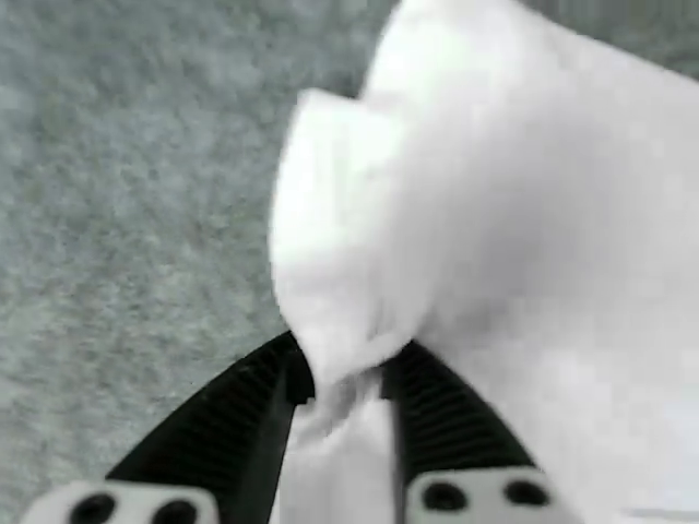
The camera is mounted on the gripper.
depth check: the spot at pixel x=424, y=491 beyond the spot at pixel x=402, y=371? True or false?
false
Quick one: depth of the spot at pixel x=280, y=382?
about 0.108 m
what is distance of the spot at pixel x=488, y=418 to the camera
about 0.094 m
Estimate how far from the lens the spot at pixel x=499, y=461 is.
about 0.084 m
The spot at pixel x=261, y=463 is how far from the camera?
about 0.091 m
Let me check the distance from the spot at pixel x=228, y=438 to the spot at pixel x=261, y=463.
about 0.008 m
